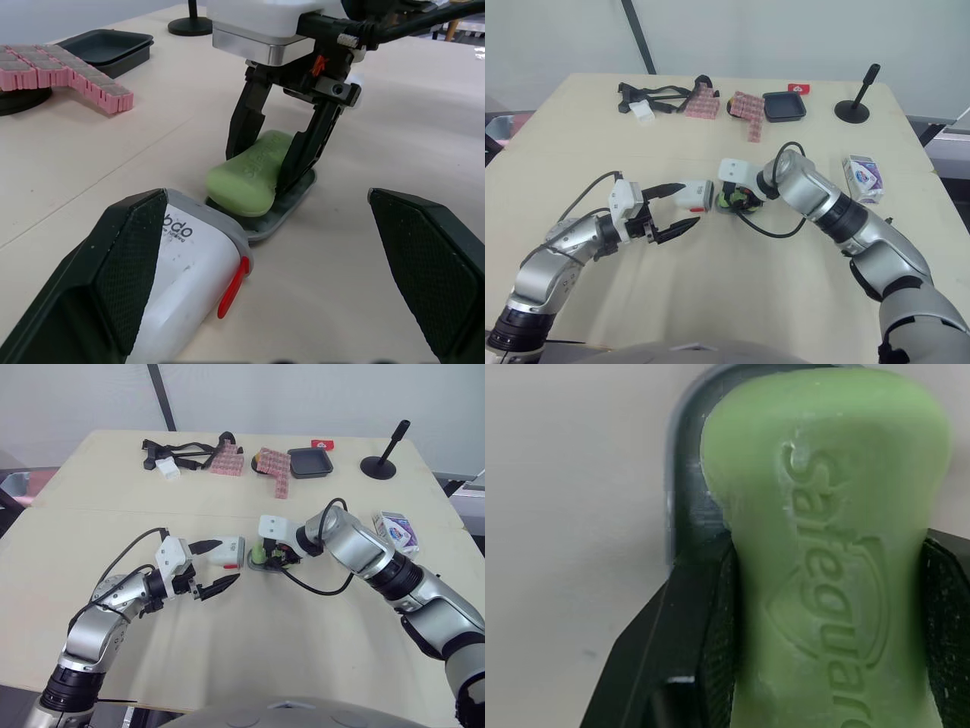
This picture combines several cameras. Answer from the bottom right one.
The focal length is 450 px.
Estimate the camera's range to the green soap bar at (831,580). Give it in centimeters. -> Looks like 7.8 cm.
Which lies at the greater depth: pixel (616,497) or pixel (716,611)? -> Pixel (616,497), it's more distant.
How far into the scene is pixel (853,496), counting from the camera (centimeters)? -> I'd estimate 7.5 cm.
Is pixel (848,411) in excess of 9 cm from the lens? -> no
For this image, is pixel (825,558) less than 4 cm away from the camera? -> no
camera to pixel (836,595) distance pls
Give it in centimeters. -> Roughly 7.8 cm from the viewpoint.
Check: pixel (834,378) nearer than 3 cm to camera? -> no
